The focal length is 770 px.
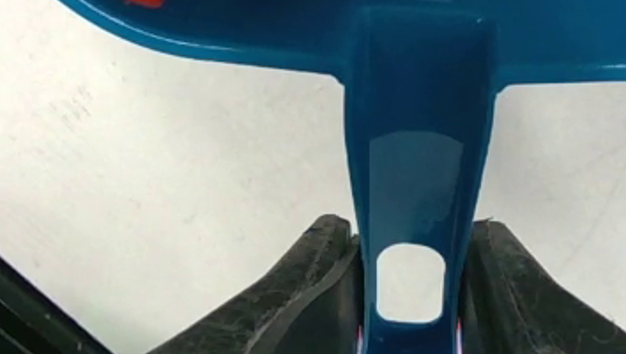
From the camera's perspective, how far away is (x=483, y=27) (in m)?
0.103

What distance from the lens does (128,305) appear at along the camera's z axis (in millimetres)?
286

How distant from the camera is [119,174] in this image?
0.250m

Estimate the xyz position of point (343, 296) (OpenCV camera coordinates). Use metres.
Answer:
(0.005, 0.017, 0.112)

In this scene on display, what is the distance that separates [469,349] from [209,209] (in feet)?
0.471

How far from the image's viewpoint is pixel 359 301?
136 millimetres

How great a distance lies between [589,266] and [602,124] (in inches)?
2.51

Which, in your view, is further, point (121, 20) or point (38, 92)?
point (38, 92)

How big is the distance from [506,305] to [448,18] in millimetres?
39

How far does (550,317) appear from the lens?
0.089 metres

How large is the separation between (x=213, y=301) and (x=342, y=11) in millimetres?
194

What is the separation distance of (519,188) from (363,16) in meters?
0.164

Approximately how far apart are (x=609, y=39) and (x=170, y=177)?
0.567 feet

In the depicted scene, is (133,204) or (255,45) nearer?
(255,45)

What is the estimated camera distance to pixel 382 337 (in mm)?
136

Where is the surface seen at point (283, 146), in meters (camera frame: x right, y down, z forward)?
(-0.008, -0.010, 0.243)

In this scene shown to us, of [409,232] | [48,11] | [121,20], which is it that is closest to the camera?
[121,20]

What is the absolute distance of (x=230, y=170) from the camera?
24.9 centimetres

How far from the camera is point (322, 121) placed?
0.779ft

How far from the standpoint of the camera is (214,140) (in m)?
0.242

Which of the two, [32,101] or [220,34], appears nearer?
[220,34]

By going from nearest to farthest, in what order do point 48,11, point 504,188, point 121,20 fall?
point 121,20, point 48,11, point 504,188

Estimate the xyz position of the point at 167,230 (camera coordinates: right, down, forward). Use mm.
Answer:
(-47, 17, 264)
